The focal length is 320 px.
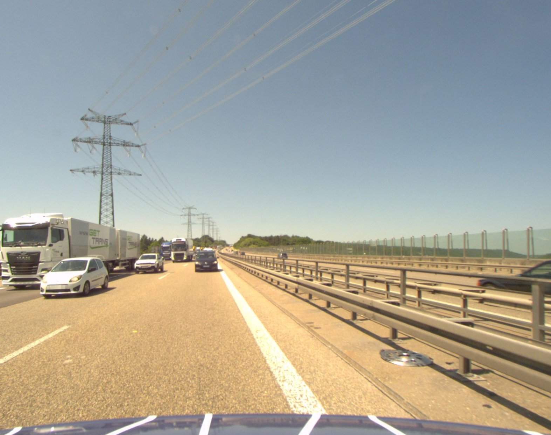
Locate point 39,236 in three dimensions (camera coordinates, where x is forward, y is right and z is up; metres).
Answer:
(14.57, -12.41, -0.89)

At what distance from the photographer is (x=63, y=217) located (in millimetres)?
14873

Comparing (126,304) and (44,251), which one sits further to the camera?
(44,251)

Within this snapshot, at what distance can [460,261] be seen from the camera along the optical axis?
34.9m

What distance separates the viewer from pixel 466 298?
6740mm

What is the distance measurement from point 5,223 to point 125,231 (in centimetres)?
1240

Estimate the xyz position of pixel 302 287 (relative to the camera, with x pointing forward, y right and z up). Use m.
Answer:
(8.13, 0.58, -1.76)

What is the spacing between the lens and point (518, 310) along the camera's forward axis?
18.7ft

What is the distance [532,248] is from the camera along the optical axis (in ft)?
93.5

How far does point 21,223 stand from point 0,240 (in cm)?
134

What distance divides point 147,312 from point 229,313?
2333 mm

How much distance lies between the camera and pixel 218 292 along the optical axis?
11895mm

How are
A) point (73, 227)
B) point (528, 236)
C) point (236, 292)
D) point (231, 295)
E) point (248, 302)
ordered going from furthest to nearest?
point (528, 236) > point (73, 227) > point (236, 292) > point (231, 295) > point (248, 302)

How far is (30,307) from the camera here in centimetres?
880

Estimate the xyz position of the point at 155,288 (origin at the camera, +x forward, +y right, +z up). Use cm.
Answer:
(1364, -558, -323)

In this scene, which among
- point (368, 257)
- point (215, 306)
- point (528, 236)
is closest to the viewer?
point (215, 306)

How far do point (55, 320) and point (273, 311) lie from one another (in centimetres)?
563

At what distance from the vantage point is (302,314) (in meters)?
7.45

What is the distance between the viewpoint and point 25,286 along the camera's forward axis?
12.3 m

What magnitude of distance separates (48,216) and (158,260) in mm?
10413

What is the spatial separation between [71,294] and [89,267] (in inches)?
67.3

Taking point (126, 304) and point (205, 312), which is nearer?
point (205, 312)

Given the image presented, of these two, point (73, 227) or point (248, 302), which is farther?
point (73, 227)
